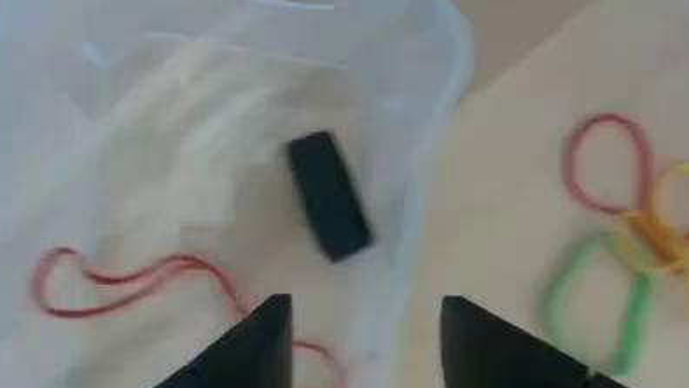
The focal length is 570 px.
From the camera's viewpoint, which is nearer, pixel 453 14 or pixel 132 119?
pixel 132 119

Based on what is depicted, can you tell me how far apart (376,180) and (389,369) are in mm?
85

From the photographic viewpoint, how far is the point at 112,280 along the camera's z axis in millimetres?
234

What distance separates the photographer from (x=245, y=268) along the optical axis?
24.2cm

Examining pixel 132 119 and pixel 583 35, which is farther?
pixel 583 35

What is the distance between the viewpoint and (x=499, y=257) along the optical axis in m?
0.260

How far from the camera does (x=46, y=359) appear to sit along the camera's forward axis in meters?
0.230

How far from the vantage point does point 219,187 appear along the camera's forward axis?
0.241m

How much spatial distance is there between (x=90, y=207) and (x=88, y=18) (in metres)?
0.079

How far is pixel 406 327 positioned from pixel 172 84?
0.147 meters

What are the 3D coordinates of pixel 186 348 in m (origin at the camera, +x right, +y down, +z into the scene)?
(-0.069, 0.068, 0.239)

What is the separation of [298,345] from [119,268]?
0.084 metres

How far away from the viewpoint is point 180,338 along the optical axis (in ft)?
0.783

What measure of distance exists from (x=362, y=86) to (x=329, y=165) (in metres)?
0.043

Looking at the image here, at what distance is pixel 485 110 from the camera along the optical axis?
25.8cm

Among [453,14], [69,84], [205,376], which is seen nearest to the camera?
[205,376]

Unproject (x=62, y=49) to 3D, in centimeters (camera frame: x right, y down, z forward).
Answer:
(-11.9, -6.1, 23.1)

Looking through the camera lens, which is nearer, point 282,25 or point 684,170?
point 282,25

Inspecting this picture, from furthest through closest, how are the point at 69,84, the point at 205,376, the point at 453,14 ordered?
the point at 453,14 → the point at 69,84 → the point at 205,376

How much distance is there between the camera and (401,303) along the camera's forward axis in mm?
253

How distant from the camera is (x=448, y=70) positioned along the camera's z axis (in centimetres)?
25.5

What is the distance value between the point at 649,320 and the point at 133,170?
0.798ft

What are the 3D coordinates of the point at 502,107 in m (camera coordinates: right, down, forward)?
(0.069, -0.038, 0.259)
